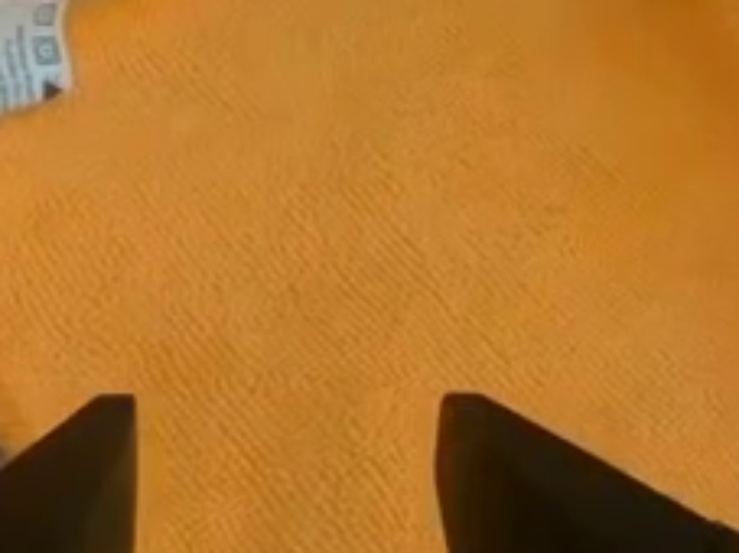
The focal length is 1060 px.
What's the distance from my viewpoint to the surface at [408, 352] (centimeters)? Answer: It's 20.1 centimeters away.
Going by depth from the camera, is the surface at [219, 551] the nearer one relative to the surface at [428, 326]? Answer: Yes
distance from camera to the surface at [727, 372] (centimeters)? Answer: Looks like 21.1 centimeters.
